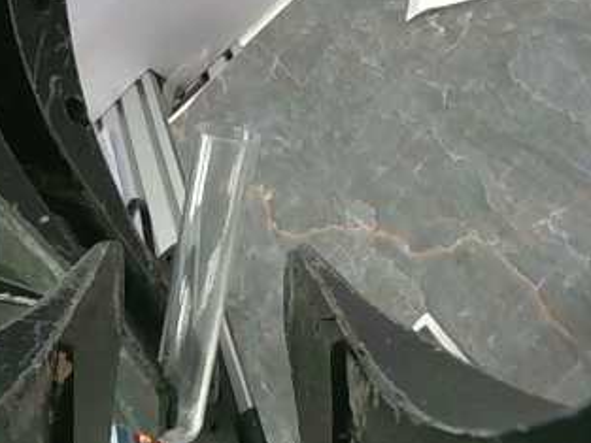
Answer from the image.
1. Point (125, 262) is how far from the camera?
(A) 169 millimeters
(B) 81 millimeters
(A) 169 millimeters
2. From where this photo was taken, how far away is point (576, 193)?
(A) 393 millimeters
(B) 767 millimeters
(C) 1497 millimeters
(A) 393 millimeters
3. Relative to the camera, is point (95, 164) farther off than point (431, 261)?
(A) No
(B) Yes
(A) No
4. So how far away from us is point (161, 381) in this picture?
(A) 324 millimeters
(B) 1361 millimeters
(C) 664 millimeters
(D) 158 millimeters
(D) 158 millimeters
